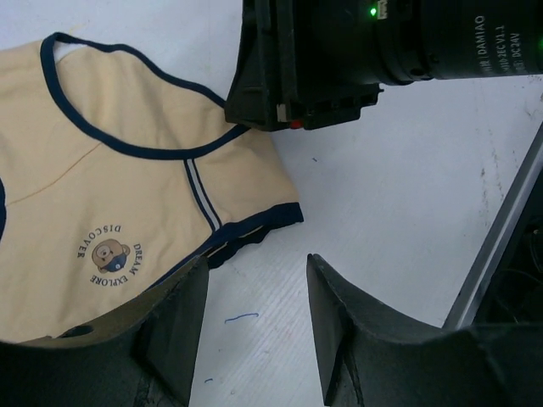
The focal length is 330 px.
In terms of horizontal position, does the gripper sit left of the cloth seen at (129,178)? Return JSON.
Answer:
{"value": false}
Which sideways direction is away from the small printed logo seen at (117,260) for the gripper, left or right? Return JSON.
Answer:
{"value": "right"}
Image-space vertical direction of the small printed logo relative to the cloth seen at (129,178): up or down? Return JSON.
Answer:
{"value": "down"}
